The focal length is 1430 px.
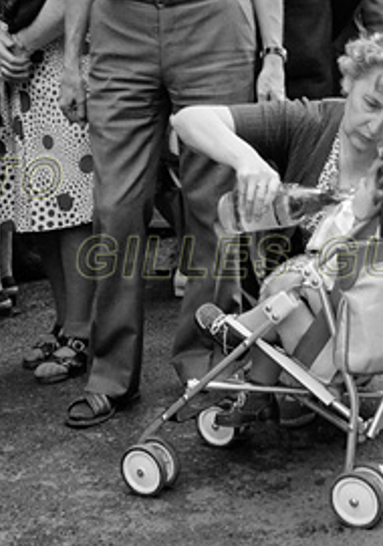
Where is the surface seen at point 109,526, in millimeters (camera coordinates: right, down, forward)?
(-215, 666, 3809)

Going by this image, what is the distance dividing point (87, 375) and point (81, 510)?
3.61 ft

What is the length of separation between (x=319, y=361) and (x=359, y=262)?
0.41 meters

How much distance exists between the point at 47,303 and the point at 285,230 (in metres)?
1.53

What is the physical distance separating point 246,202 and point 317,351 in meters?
0.54

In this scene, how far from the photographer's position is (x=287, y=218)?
148 inches

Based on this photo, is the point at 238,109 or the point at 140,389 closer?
the point at 238,109

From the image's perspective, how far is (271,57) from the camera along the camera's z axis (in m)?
4.53

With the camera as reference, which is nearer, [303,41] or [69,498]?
[69,498]

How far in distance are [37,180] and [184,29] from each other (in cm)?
86

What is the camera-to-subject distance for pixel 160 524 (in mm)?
3813

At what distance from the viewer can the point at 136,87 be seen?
14.5 feet

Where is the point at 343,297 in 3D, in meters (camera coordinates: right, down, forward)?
(0.38, 0.06, 3.55)

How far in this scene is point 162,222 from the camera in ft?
21.7

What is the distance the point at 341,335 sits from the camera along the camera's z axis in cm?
356

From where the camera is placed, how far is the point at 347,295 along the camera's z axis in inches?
139

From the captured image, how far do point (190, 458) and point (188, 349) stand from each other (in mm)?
492

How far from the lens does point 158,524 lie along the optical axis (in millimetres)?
3813

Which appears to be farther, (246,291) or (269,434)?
(246,291)

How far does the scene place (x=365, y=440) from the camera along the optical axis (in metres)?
4.05

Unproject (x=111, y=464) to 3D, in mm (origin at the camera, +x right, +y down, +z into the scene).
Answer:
(-233, 556, 4208)
